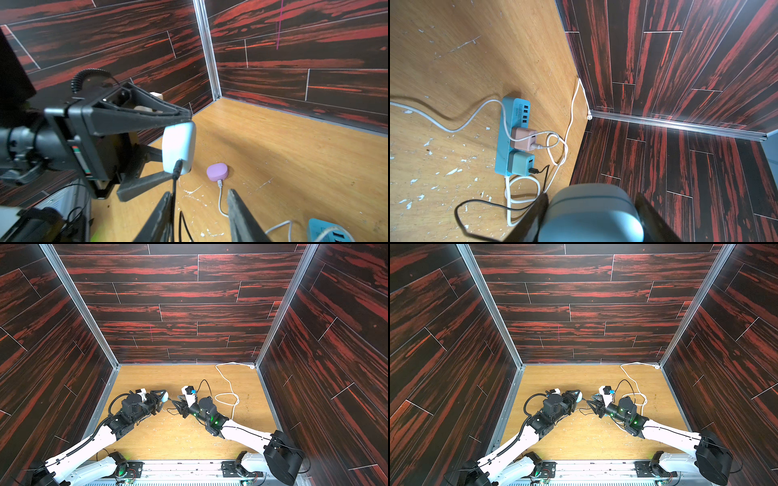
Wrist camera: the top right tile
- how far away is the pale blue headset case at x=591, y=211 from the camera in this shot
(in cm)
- 6.9cm
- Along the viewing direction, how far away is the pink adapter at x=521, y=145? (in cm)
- 27.2cm
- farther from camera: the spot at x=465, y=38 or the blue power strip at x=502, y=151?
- the blue power strip at x=502, y=151
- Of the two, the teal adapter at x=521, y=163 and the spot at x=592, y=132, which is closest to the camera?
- the teal adapter at x=521, y=163
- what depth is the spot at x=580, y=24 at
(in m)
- 0.464m
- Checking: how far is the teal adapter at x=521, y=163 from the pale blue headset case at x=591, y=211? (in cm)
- 24.8cm
